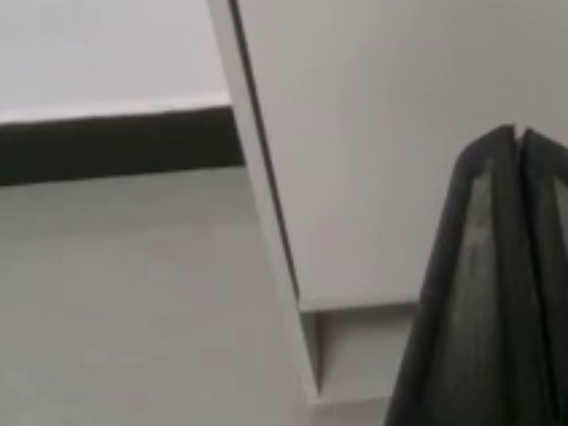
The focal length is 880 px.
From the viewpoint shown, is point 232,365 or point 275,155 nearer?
point 275,155

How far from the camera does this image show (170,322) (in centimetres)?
60.9

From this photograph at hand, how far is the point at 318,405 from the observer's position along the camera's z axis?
0.558 m

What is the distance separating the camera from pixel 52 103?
2.110 ft

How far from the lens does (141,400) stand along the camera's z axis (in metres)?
0.581

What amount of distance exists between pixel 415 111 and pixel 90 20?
1.016 feet

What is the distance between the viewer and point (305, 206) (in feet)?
1.294

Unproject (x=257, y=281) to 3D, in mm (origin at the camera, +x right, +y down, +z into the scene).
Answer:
(-16, 47, 620)

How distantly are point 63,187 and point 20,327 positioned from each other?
114 mm

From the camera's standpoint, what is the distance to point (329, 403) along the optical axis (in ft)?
1.790

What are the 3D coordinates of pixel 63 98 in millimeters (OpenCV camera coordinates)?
(-147, -79, 639)

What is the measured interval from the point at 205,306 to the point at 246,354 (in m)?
0.047

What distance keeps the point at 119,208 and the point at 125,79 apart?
3.86 inches

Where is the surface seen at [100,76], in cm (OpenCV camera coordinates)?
(-12.0, -9.3, 62.6)

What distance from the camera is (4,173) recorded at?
67.8 cm

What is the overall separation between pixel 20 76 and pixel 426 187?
34.8cm

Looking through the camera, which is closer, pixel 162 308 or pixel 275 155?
pixel 275 155

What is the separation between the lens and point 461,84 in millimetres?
341

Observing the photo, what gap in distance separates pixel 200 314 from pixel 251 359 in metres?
0.051

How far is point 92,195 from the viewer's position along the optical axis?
680 mm
